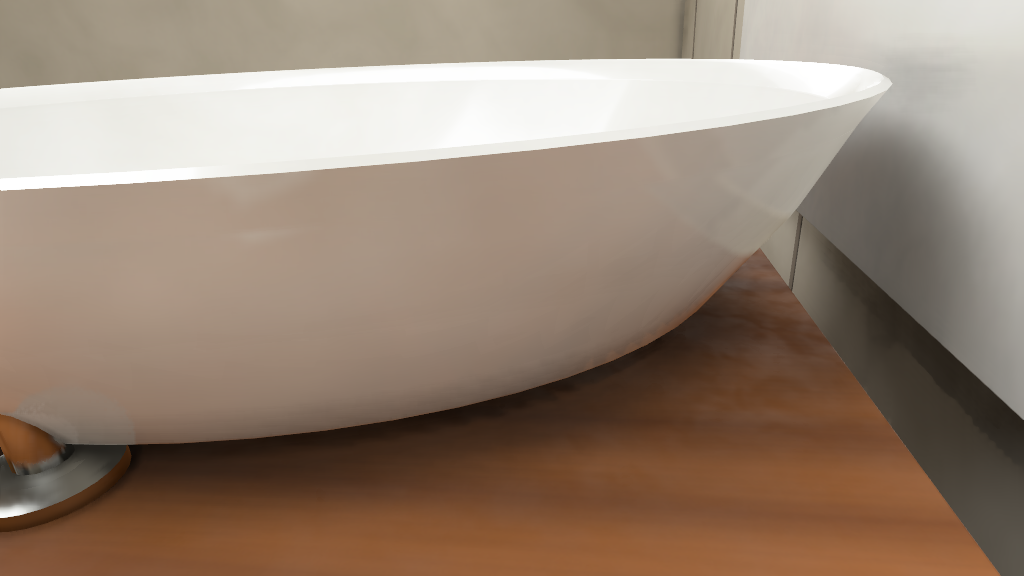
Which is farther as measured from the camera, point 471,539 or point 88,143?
point 88,143

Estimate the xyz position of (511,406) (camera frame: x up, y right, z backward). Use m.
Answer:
(-0.067, 0.000, -0.346)

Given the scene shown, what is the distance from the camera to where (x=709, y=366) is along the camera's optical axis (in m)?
0.376

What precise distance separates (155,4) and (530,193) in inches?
108.77

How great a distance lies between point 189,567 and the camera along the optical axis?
0.250 meters

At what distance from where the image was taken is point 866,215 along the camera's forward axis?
494 millimetres

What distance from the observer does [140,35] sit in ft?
7.905

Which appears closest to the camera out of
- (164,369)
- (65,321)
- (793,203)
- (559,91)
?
(65,321)

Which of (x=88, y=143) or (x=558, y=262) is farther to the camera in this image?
(x=88, y=143)

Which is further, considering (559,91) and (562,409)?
(559,91)

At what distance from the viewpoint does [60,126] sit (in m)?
0.695

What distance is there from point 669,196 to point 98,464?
0.297 metres

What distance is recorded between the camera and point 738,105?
0.534 meters

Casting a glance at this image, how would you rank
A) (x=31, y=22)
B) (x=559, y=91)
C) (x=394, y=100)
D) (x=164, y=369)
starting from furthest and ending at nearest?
(x=31, y=22), (x=394, y=100), (x=559, y=91), (x=164, y=369)

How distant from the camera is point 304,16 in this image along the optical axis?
230.2 cm

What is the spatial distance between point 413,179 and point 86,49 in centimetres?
297.2

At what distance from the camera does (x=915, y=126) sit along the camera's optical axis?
41.9cm

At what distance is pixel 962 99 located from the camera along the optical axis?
366 mm

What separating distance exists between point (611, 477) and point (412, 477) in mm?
95

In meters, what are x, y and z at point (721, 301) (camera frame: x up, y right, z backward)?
(-0.010, 0.159, -0.462)

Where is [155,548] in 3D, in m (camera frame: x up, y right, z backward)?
(-0.111, -0.152, -0.260)

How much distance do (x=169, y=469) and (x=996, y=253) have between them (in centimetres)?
45.3

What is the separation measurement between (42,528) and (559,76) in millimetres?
605
